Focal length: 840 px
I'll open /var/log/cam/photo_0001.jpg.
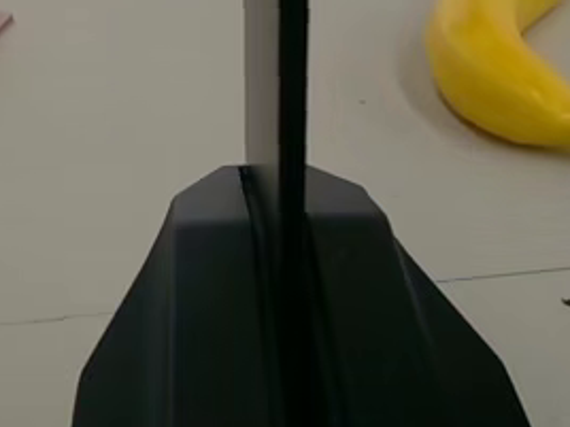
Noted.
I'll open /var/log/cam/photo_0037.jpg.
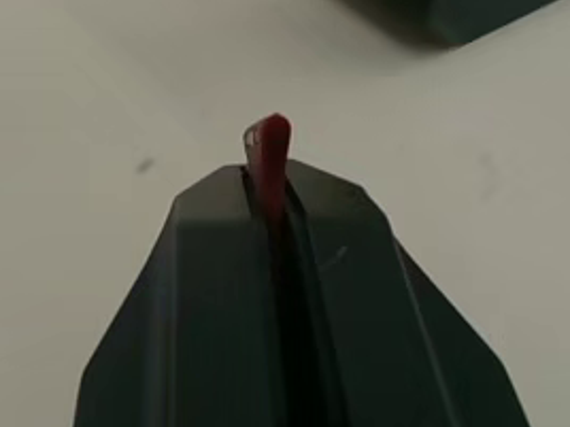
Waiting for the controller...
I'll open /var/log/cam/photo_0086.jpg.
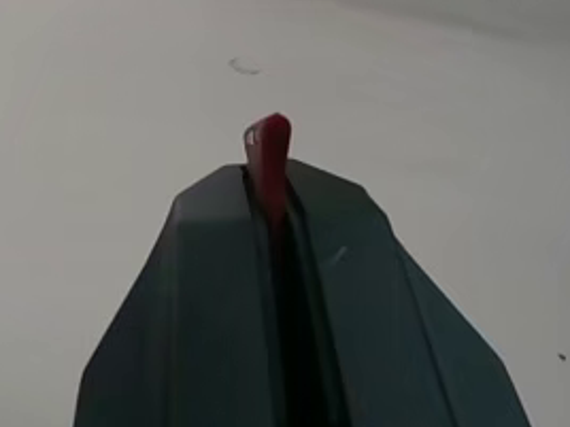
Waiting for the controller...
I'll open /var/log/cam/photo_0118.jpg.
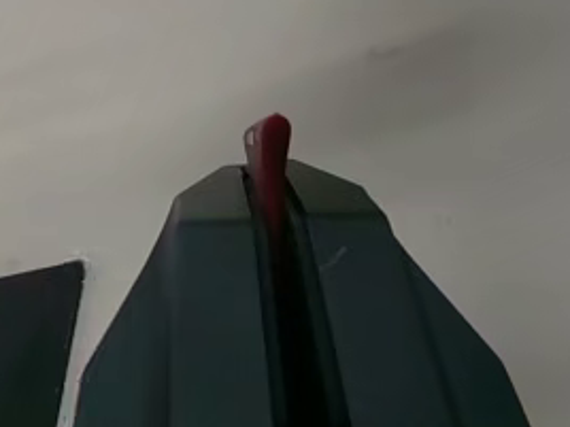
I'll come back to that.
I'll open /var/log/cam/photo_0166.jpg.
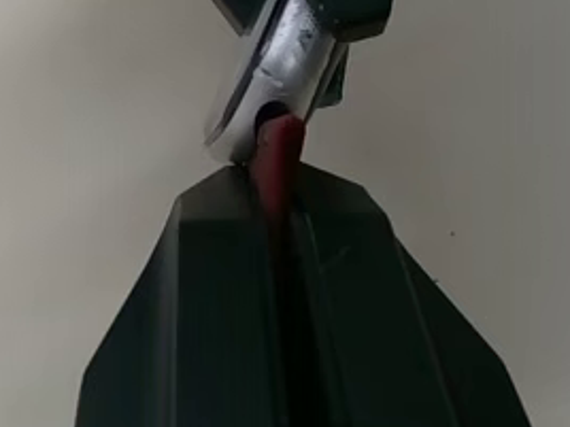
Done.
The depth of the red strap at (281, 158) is 85 millimetres.
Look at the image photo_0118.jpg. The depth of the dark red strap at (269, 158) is 88 millimetres.
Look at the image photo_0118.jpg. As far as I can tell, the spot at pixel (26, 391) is 263 millimetres from the camera.
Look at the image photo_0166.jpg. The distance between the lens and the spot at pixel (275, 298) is 71 millimetres.
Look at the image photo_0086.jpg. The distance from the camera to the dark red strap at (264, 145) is 87 millimetres.
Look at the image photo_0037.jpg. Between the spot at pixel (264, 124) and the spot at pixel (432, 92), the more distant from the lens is the spot at pixel (432, 92).
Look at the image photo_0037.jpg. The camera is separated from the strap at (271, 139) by 87 millimetres.
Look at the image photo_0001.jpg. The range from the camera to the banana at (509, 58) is 295 millimetres.
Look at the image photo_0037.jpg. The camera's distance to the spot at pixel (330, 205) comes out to 80 millimetres.
